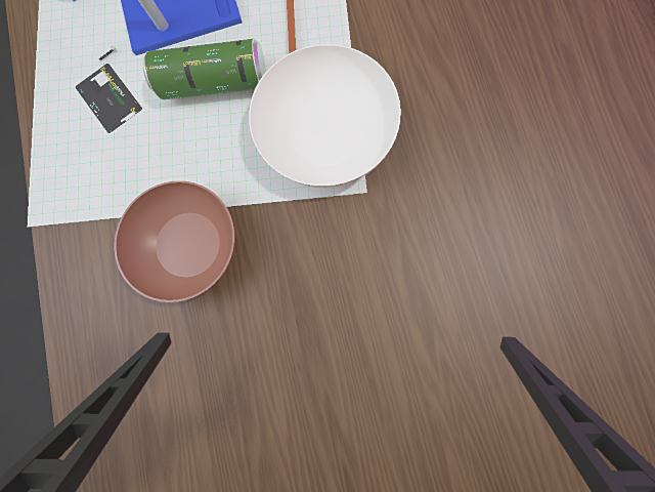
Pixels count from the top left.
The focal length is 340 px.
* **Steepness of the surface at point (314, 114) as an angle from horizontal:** 0 degrees
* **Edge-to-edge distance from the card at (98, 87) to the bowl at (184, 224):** 120 mm
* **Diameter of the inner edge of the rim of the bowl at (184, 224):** 130 mm
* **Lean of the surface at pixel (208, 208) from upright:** 50 degrees
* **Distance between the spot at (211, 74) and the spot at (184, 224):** 176 mm
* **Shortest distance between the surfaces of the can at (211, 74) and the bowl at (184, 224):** 113 mm
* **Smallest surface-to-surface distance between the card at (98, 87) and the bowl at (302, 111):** 162 mm
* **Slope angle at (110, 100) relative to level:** 0 degrees
